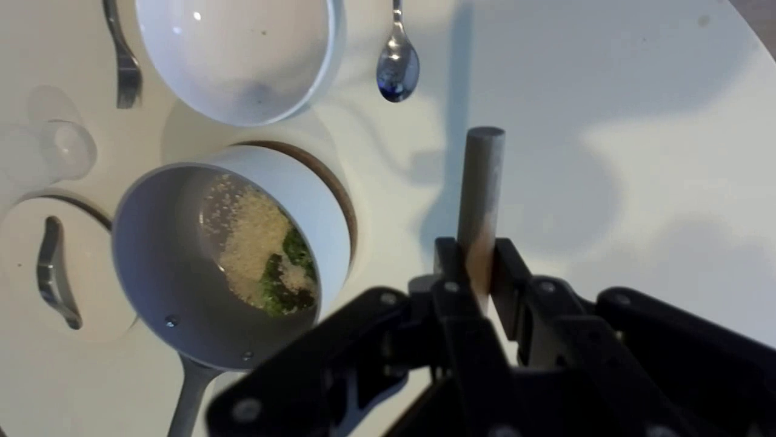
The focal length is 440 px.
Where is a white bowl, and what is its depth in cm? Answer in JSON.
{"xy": [240, 52], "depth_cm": 42.2}
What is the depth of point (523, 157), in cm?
41.3
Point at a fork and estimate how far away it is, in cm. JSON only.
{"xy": [130, 77], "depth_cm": 46.5}
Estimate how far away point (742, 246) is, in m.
0.405
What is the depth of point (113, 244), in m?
0.389
